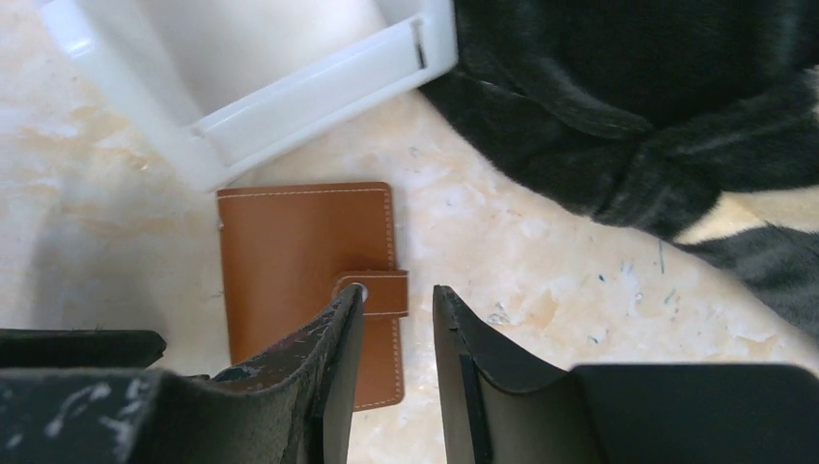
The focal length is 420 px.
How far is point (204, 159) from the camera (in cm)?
15.6
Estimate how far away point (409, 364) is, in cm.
21.3
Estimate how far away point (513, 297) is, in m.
0.22
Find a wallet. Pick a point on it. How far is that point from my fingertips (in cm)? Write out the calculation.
Where the fingertips would meet: pixel (398, 292), depth ≈ 14.9 cm
Wallet: pixel (305, 234), depth ≈ 18.7 cm
Ahead = object depth - fingertip depth = 18.7 - 14.9 = 3.8 cm
Right of the fingertips ≈ -4.3 cm
Down from the fingertips ≈ -2.1 cm
Total distance = √(ahead² + right² + down²) = √(3.8² + (-4.3)² + (-2.1)²) = 6.1 cm
